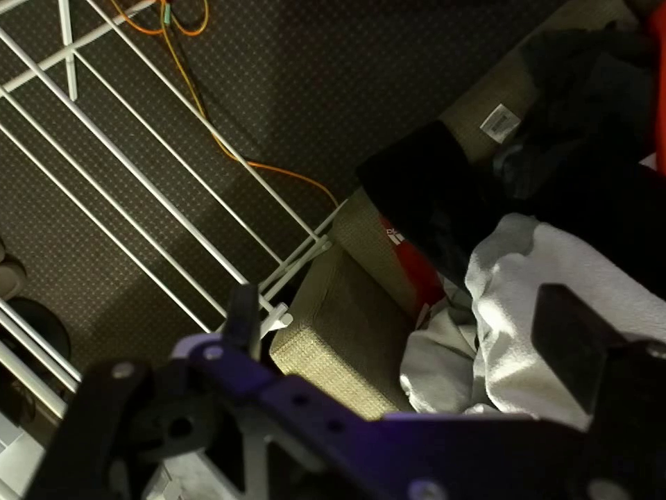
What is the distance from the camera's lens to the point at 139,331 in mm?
1556

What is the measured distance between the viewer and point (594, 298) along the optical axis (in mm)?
489

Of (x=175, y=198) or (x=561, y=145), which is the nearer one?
(x=561, y=145)

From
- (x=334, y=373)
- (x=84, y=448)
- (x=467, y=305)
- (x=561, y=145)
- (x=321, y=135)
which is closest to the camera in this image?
(x=84, y=448)

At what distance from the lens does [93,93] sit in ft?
4.347

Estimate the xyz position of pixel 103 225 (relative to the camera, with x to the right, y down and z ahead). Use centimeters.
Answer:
(-66.9, -7.2, 144.9)

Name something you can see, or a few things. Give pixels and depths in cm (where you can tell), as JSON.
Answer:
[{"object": "orange cable", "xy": [286, 172]}, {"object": "jersey", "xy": [503, 326], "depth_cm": 53.6}, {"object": "sofa armrest", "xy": [357, 334], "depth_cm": 78.7}]

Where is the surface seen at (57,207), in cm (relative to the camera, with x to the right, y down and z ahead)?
(-80.9, -12.5, 145.0)

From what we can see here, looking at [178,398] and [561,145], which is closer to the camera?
[178,398]

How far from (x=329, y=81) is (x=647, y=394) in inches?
48.47

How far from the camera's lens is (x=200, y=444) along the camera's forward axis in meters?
0.114

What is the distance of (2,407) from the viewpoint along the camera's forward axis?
1547 millimetres

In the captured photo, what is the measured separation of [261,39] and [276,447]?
1278 millimetres

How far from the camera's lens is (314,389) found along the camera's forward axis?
0.095 m

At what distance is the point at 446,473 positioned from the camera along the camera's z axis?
0.076 m

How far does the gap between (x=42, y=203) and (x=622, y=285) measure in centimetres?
149.3

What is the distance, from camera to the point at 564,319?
0.146 meters

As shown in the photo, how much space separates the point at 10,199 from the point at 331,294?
118.0cm
